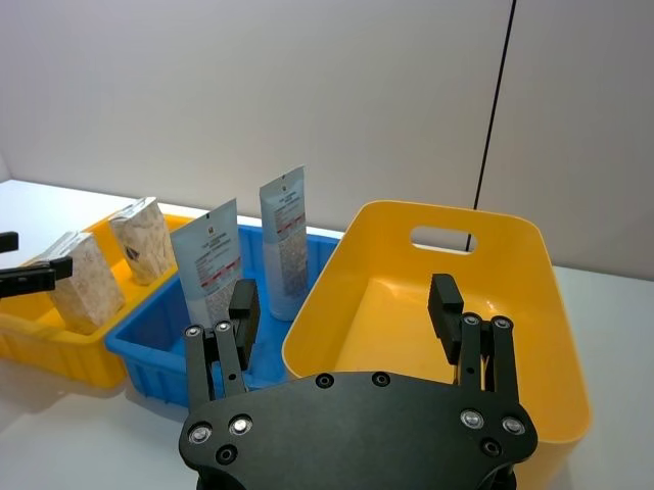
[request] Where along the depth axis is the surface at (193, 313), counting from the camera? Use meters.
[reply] ~0.333 m.
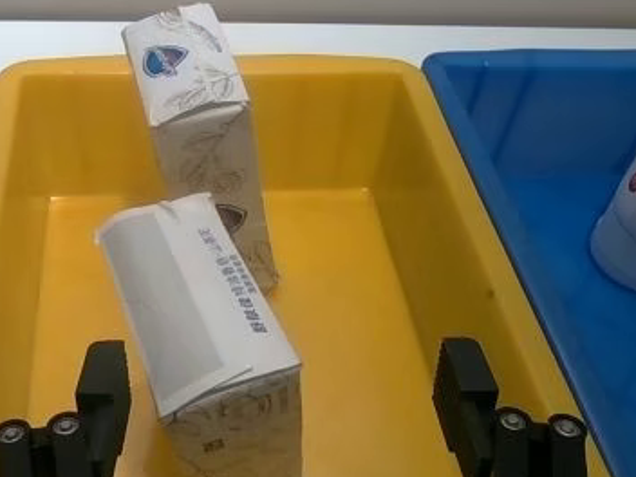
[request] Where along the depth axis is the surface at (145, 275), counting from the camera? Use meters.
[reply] ~0.176 m.
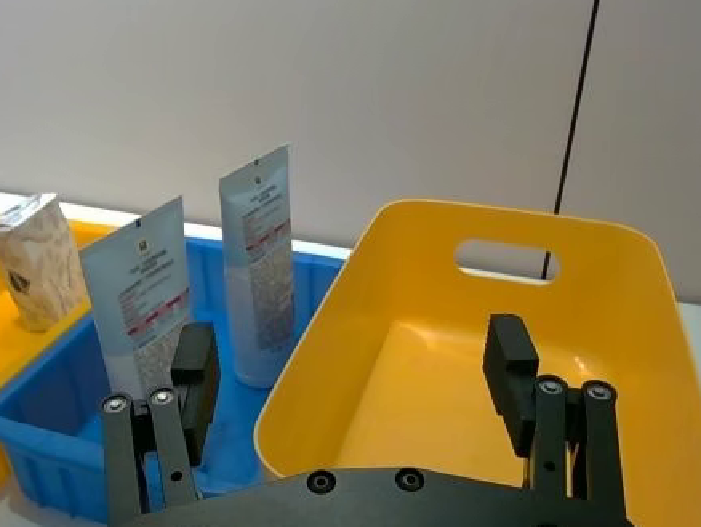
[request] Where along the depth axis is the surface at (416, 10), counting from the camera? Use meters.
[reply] ~0.496 m.
